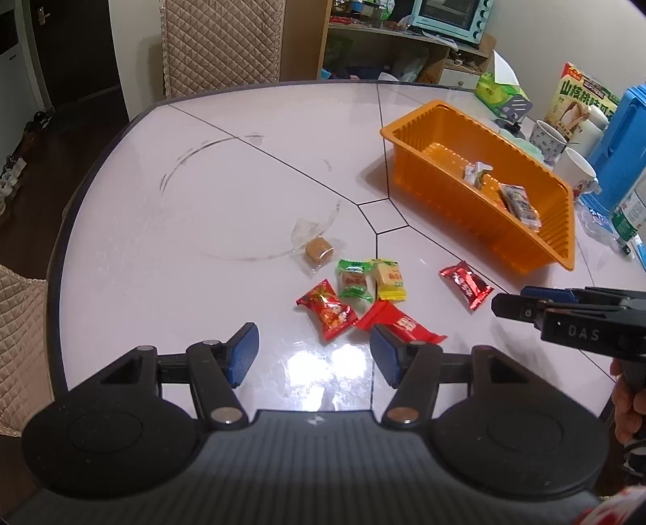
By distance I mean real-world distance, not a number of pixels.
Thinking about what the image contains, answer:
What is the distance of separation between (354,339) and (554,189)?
40.3 centimetres

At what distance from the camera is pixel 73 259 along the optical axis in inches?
9.89

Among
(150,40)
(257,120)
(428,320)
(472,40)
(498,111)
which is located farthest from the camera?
(472,40)

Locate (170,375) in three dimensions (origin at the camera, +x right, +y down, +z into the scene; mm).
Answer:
(-47, 39, 84)

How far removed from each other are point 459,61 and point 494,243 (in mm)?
1282

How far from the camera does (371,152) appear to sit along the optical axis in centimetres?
40.8

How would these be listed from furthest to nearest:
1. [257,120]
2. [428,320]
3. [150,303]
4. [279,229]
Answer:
1. [257,120]
2. [279,229]
3. [428,320]
4. [150,303]

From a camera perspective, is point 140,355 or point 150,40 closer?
point 140,355

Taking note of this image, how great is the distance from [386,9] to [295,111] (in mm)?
1007

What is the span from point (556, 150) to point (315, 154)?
0.55 metres

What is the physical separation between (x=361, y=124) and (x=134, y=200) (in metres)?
0.35

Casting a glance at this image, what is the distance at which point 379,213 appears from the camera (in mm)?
337

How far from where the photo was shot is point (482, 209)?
0.969ft

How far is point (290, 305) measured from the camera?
10.16 inches

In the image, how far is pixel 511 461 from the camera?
0.04 meters

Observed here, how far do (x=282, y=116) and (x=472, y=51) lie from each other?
1204 millimetres

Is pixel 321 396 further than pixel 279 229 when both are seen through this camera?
No

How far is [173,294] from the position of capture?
0.25 metres

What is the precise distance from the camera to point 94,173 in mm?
328

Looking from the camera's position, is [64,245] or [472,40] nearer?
[64,245]

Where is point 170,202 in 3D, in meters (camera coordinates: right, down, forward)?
(-0.164, -0.060, 0.311)

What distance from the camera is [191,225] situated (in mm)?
296

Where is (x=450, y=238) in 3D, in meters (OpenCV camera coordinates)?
(0.159, -0.021, 0.330)
